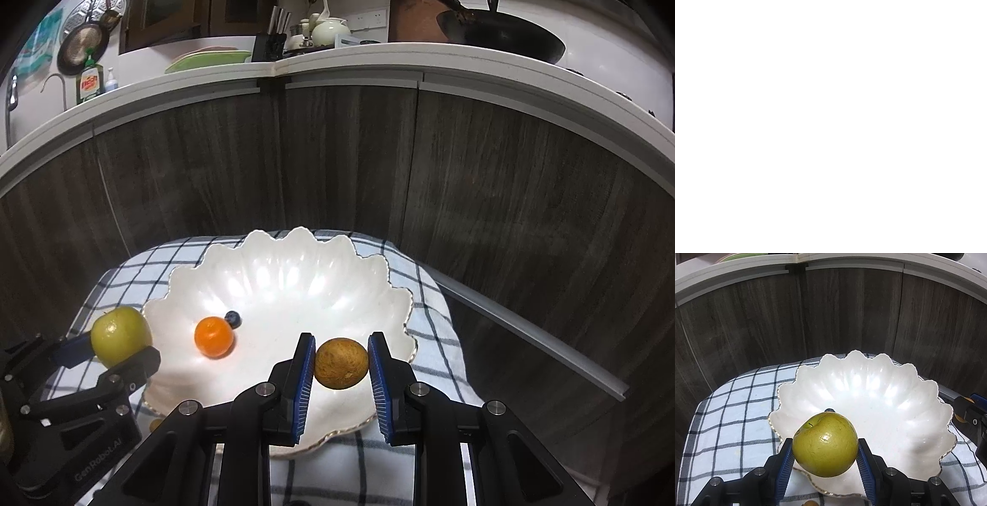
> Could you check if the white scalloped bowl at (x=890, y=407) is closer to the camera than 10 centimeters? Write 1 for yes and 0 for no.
0
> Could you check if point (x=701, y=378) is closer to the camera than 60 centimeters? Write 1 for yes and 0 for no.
1
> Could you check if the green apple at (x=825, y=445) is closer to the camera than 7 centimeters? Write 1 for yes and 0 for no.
0
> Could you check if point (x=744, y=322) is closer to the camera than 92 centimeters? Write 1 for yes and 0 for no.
1
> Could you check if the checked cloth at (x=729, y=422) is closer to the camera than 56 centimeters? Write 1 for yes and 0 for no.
1
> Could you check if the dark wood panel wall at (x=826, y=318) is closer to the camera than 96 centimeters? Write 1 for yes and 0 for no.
1
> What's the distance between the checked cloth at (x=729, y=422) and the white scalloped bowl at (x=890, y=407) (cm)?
32.7 centimeters.
